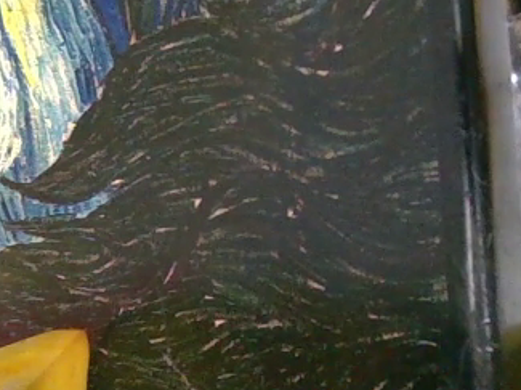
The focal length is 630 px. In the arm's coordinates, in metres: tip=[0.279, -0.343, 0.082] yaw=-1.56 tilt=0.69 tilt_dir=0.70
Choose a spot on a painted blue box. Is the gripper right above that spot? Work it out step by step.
Painted blue box: at (103, 67)
Where the gripper would land: (312, 361)
Error right in the picture: about -0.028 m
Error up in the picture: about 0.045 m
Picture right, in the arm's axes = (cos(yaw), sin(yaw)) = (cos(-1.56), sin(-1.56)) = (0.011, -1.000)
Picture up, in the arm's axes = (-sin(yaw), cos(yaw)) = (1.000, 0.011)
Move = error right * picture right + error up * picture up = -0.028 * (0.011, -1.000) + 0.045 * (1.000, 0.011) = (0.045, 0.028) m
Goal = tip + move = (0.279, -0.343) + (0.045, 0.028) = (0.324, -0.315) m
Distance to move = sqrt(0.045^2 + 0.028^2) = 0.053 m
Lined up (within 0.02 m)? 0.053 >= 0.02, so no
